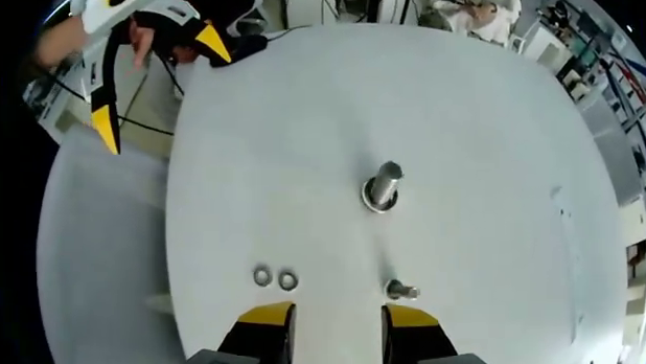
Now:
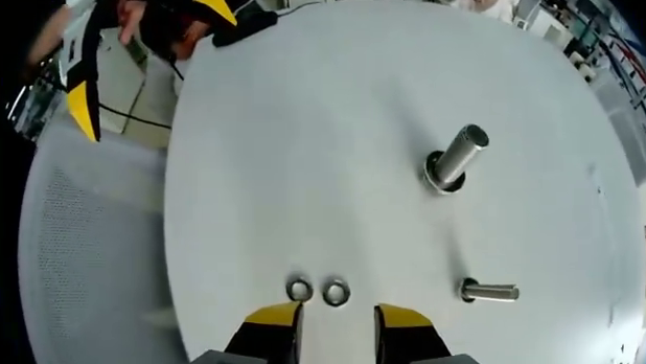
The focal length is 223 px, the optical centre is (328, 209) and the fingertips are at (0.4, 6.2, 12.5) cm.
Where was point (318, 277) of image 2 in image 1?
[276, 268]
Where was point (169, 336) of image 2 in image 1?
[165, 319]
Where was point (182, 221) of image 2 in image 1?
[181, 222]
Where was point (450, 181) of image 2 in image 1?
[382, 202]
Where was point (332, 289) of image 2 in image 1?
[286, 278]
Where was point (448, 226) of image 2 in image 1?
[380, 238]
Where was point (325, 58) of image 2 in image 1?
[302, 88]
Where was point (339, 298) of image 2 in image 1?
[290, 284]
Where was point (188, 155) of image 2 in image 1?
[187, 167]
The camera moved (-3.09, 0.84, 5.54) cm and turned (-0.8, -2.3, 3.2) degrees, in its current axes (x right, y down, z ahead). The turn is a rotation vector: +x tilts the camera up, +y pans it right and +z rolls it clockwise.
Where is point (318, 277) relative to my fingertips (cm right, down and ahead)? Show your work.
Same point in image 1: (276, 268)
Lens distortion: too large to triangulate
Estimated depth ≈ 14.9 cm
Right of the camera ≈ -0.7 cm
Down from the camera ≈ 4.7 cm
Offset = (right, down, depth) - fingertips = (-0.7, 4.7, 14.9) - (0.4, 6.2, 12.5) = (-1.1, -1.5, 2.4) cm
Is that point where the fingertips would close? no
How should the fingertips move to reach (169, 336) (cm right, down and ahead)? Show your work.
Same point in image 1: (165, 319)
Lens distortion: too large to triangulate
Estimated depth ≈ 14.5 cm
Right of the camera ≈ -15.0 cm
Down from the camera ≈ 12.0 cm
Offset = (right, down, depth) - fingertips = (-15.0, 12.0, 14.5) - (0.4, 6.2, 12.5) = (-15.4, 5.8, 2.0) cm
Is that point where the fingertips would close? no
